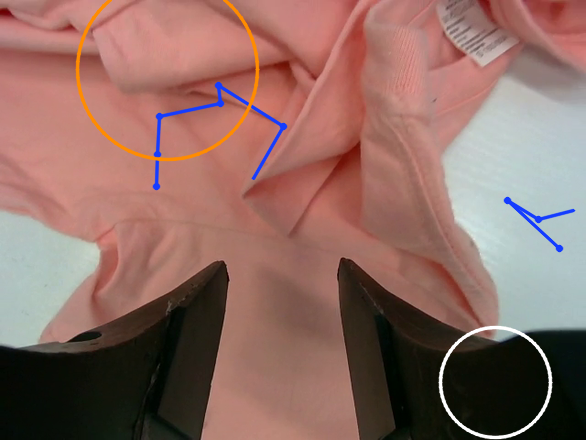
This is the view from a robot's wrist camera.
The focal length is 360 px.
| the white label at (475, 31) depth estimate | 17.2 cm |
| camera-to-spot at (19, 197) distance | 18.9 cm |
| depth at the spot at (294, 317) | 19.0 cm |
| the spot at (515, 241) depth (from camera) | 18.6 cm |
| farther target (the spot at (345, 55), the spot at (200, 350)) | The spot at (345, 55) |
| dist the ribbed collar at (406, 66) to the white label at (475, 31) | 8.7 cm |
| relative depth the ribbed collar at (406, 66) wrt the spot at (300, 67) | -4.3 cm |
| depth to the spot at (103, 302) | 18.7 cm |
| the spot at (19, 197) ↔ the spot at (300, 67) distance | 16.1 cm |
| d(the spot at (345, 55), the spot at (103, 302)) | 16.7 cm |
